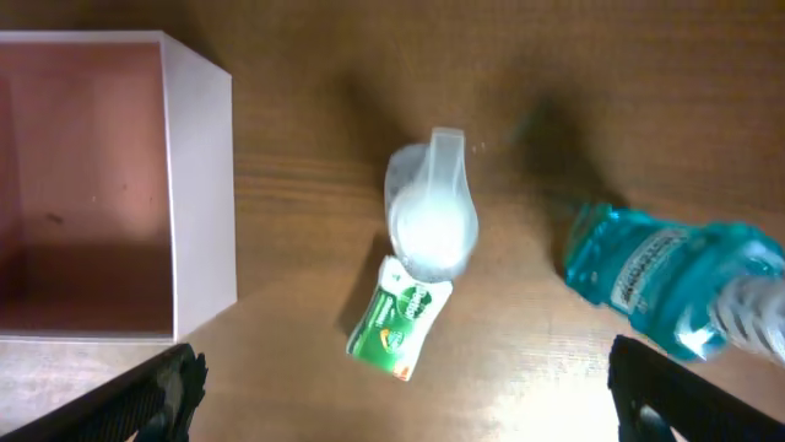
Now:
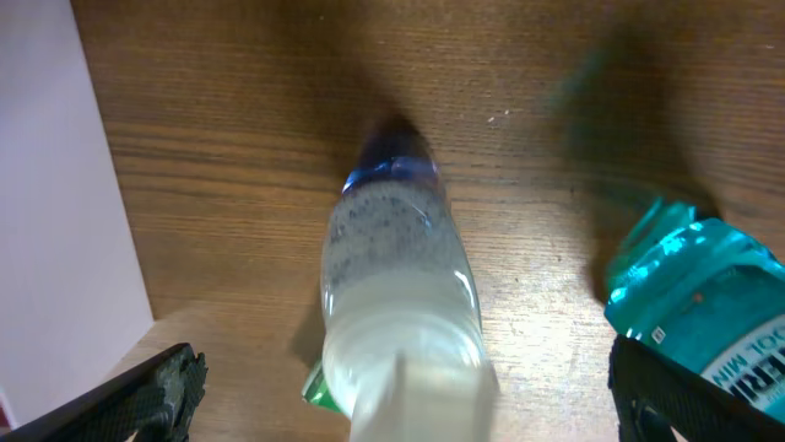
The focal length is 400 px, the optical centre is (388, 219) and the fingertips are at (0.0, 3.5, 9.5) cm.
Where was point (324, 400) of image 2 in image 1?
[364, 352]
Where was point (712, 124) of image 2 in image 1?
[611, 153]
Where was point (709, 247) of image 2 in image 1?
[619, 223]
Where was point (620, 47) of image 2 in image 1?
[546, 108]
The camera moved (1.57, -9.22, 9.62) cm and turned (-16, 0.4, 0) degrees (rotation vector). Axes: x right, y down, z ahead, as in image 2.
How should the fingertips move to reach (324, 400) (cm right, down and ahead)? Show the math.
In image 1: (364, 352)
Lens distortion: small
With the camera's turn undone = (364, 352) rotated by (16, -0.4, 0) degrees = (362, 236)
Shift in y = 236 - 400 = -164 px
Pixels from centre = 236 - 219 = 17 px
Depth = (focal length * move down - pixels from centre * move ahead) / shift = (400 * (-9.22) - 17 * 9.62) / (-164) = (-3688 - 163.54) / (-164) = -3851.54 / (-164) = 23.5 cm
Right of the camera = (x - centre x) * depth / focal length = (324 - 388) * 23.5 / 400 = -3.8 cm
Down from the camera = (y - centre y) * depth / focal length = (400 - 219) * 23.5 / 400 = 10.6 cm
From the fingertips = (right, down, depth) - fingertips = (-3.8, 10.6, 23.5) - (0.0, 3.5, 9.5) = (-3.8, 7.1, 14.0) cm
Between the fingers? no
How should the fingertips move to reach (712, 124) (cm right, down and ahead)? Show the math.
In image 1: (611, 153)
Lens distortion: small
With the camera's turn undone = (611, 153) rotated by (16, -0.4, 0) degrees = (628, 30)
Shift in y = 30 - 124 = -94 px
Pixels from centre = 30 - 219 = -189 px
Depth = (focal length * move down - pixels from centre * move ahead) / shift = (400 * (-9.22) - (-189) * 9.62) / (-94) = (-3688 - (-1818.18)) / (-94) = -1869.82 / (-94) = 19.9 cm
Right of the camera ~ 16.3 cm
Down from the camera ~ -4.8 cm
From the fingertips = (right, down, depth) - fingertips = (16.3, -4.8, 19.9) - (0.0, 3.5, 9.5) = (16.3, -8.3, 10.4) cm
Between the fingers? no
